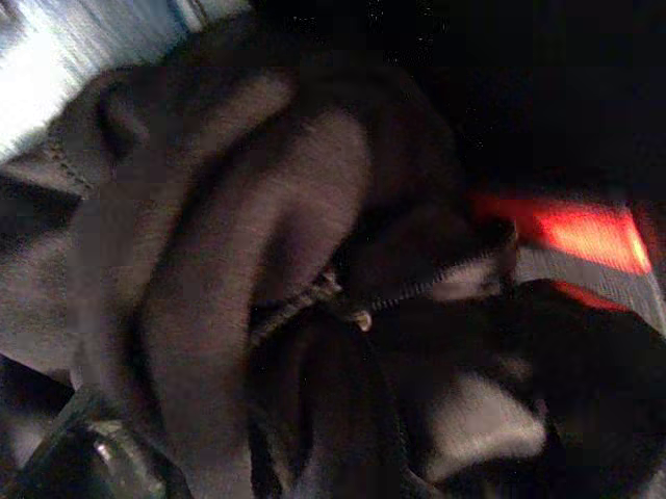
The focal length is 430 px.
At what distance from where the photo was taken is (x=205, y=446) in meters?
0.061

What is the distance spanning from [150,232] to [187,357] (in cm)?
1.8

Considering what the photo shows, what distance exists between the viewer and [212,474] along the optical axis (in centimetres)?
6.2

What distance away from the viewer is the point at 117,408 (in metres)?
0.062

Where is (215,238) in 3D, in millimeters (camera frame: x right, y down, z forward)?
(-16, -1, 56)

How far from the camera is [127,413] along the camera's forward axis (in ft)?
0.200

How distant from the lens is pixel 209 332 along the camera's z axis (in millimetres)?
56

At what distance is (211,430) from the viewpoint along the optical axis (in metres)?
0.060

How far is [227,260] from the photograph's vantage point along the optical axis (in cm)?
5.6

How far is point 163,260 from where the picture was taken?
0.190 feet

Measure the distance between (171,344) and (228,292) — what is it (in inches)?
0.40

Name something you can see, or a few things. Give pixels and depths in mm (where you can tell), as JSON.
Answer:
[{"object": "zipper", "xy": [344, 300]}, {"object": "dark garment", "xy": [228, 239], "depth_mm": 56}]

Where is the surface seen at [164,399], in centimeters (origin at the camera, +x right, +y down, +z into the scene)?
(-2.4, 2.1, 5.8)
